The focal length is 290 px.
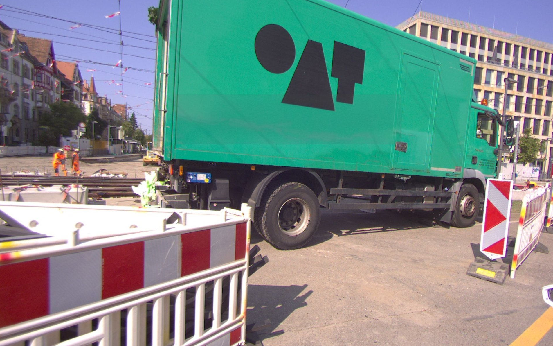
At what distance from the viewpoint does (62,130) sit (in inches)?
2048

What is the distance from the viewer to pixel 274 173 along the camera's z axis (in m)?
4.59

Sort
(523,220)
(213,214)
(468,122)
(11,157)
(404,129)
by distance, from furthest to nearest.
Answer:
(11,157)
(468,122)
(213,214)
(404,129)
(523,220)

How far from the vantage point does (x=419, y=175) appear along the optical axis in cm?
625

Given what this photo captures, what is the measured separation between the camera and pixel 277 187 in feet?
14.2

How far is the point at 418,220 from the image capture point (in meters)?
6.49

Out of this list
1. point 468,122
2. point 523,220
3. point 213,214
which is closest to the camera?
point 523,220

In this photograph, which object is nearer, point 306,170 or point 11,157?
point 306,170

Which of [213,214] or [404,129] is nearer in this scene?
[404,129]

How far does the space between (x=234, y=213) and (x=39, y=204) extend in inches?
166

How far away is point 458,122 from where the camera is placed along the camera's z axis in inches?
243

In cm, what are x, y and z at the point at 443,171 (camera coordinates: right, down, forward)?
(372, -4, 635)

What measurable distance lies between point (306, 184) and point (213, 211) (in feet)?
8.44

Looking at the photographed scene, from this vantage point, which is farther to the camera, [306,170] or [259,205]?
[306,170]

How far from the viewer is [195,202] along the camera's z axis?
13.3 feet

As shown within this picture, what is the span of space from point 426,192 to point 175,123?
5139 mm

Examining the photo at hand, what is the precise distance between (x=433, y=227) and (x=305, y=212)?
8.96 ft

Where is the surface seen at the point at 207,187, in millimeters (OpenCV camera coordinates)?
(-960, 191, 3993)

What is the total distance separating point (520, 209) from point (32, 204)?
29.4 feet

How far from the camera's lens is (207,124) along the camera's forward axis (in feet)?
12.3

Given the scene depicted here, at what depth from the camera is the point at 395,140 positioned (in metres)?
5.35

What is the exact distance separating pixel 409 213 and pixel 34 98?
70424mm

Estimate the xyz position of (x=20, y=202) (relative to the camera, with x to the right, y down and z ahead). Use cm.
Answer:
(-547, 60, 616)
